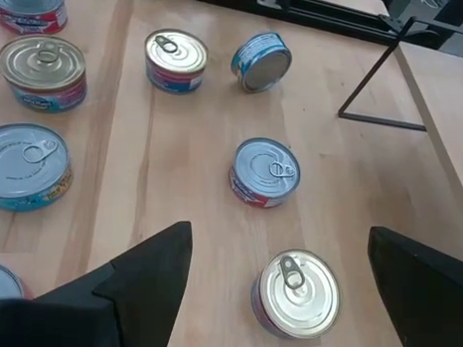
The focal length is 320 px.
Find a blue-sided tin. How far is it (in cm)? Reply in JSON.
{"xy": [262, 59], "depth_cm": 42.7}
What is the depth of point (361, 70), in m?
0.613
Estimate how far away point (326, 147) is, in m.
0.481
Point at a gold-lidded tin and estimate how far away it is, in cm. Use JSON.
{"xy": [295, 287], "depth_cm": 31.4}
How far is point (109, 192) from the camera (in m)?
0.349
